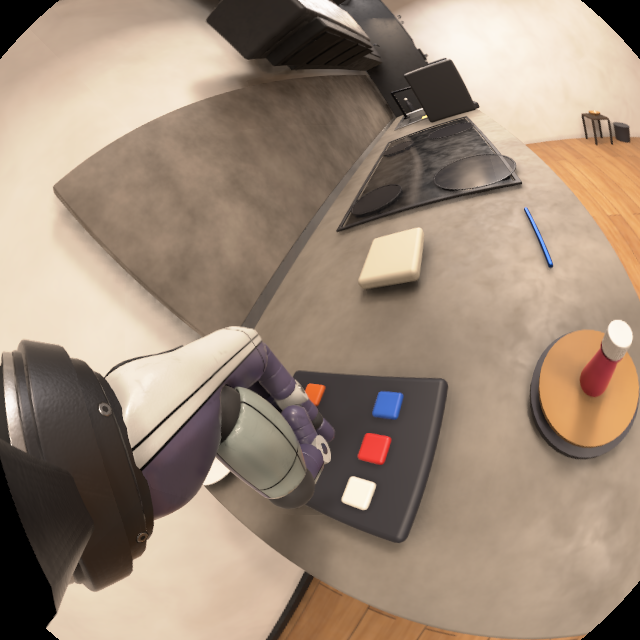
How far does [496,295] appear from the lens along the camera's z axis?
251 mm

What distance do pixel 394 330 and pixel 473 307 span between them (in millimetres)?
109

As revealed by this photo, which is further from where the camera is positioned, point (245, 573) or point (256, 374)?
point (245, 573)

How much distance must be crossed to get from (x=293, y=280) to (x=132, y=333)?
0.42 meters

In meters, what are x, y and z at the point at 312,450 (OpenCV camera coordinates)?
(-0.004, 0.065, 0.113)

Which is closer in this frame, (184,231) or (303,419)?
(303,419)

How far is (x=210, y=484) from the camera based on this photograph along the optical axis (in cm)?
32.0

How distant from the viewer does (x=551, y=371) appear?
0.15 metres

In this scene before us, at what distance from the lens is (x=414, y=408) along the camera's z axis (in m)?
0.21

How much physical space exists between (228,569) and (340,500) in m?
0.84

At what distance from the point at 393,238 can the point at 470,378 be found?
27.1 centimetres

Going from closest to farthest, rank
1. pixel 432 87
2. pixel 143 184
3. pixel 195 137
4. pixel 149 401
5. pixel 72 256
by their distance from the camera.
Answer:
1. pixel 149 401
2. pixel 72 256
3. pixel 143 184
4. pixel 195 137
5. pixel 432 87

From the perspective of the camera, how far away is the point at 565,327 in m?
0.17

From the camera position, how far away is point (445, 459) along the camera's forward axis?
183mm

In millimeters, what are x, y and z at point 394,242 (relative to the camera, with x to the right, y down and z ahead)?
(124, -130, 390)

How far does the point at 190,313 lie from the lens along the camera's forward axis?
52.7cm

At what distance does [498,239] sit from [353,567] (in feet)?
1.49

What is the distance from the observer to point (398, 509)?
155 mm

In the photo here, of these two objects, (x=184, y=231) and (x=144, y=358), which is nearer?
(x=144, y=358)

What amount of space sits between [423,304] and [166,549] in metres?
0.89

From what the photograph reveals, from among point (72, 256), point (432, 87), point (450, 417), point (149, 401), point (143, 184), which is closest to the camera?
point (149, 401)

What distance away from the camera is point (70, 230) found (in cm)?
33.7

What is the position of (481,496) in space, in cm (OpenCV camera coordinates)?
(13.6, 14.8, 14.0)
